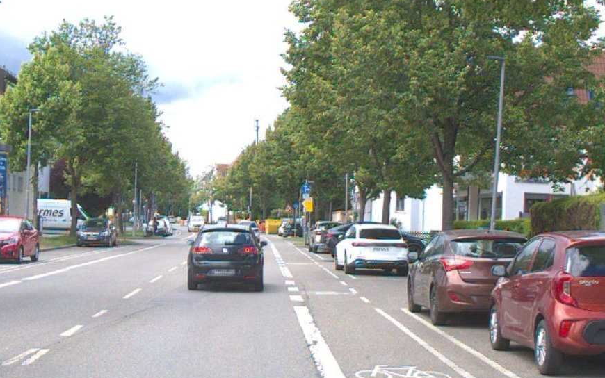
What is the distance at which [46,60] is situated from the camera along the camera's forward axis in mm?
55168

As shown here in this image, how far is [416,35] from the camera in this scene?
33098 mm

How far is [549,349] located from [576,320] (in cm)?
53

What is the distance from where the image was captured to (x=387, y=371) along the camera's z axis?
39.8 feet

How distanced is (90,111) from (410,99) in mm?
35286

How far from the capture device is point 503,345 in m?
14.5

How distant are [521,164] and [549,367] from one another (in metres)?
22.4

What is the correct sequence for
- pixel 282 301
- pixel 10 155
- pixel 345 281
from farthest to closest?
pixel 10 155 > pixel 345 281 > pixel 282 301

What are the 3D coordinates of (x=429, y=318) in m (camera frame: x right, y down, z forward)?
(2.14, 2.09, 19.15)

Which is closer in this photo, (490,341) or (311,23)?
(490,341)

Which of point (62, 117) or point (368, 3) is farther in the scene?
point (62, 117)

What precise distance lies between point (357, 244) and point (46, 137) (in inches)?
982

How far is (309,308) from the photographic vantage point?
20.8 metres

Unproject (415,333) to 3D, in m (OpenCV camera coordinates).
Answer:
(1.64, 2.01, 16.56)

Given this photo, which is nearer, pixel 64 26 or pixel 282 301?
pixel 282 301

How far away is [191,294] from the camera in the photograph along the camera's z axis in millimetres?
23673

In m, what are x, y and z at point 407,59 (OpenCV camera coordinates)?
(3.27, -3.89, 35.88)

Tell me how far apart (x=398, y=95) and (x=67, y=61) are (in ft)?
118

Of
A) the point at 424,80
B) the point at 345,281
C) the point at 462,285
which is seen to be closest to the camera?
the point at 462,285

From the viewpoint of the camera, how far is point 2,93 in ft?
207

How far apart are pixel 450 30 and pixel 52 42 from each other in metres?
37.4

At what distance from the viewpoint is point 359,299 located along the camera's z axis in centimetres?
2386

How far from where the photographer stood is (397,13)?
1323 inches
